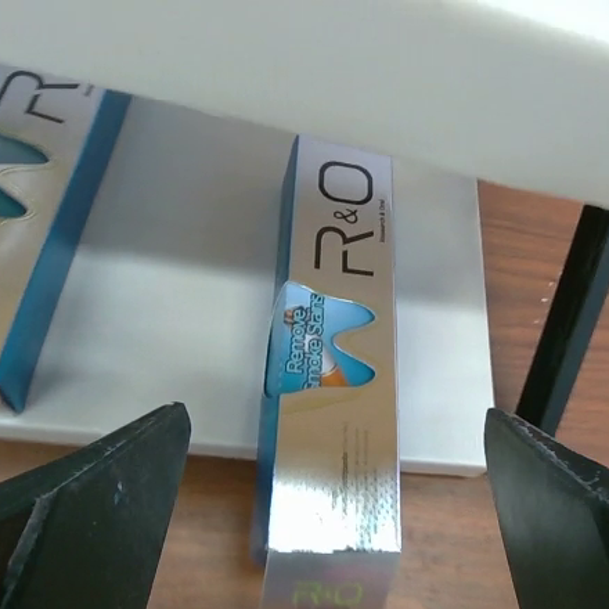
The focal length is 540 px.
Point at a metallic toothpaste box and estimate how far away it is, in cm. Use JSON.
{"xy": [325, 539], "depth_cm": 18.3}
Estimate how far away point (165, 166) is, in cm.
27.2
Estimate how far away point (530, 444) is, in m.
0.12
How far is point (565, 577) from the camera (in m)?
0.09
